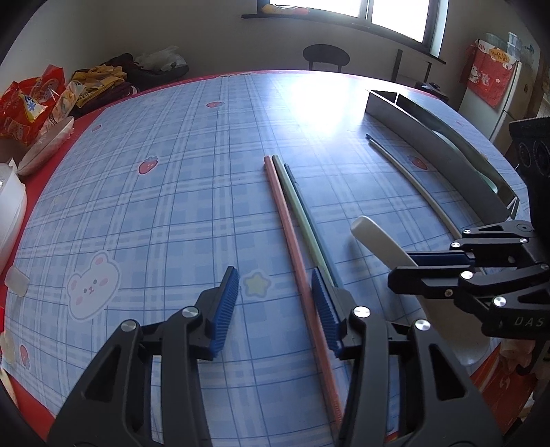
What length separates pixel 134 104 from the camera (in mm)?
338

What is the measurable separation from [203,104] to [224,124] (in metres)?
0.097

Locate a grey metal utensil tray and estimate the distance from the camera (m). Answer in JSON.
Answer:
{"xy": [430, 151], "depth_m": 0.213}

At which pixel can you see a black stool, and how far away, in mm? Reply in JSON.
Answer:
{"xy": [325, 57], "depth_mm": 832}

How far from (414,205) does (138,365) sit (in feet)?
0.754

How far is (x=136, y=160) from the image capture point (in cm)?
20.6

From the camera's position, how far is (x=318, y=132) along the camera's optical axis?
23.8 cm

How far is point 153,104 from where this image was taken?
1.039 ft

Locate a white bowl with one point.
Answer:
(45, 148)

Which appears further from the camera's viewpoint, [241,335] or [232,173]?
[232,173]

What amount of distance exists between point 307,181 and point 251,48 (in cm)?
113.5

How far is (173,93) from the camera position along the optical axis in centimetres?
34.6

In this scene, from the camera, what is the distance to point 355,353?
0.063 metres

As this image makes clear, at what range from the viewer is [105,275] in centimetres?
12.2

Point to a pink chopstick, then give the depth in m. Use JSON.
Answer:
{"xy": [292, 248], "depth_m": 0.140}

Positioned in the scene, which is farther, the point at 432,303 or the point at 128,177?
the point at 128,177

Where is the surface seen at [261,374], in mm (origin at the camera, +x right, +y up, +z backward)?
(-8, -85, -94)

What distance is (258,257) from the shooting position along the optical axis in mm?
139

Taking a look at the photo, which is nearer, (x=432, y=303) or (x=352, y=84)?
(x=432, y=303)

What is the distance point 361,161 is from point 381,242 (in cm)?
11.4

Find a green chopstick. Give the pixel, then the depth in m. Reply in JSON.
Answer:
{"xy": [303, 220], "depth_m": 0.152}

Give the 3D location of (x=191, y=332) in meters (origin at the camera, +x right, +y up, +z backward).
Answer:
(-0.032, -0.043, -0.068)
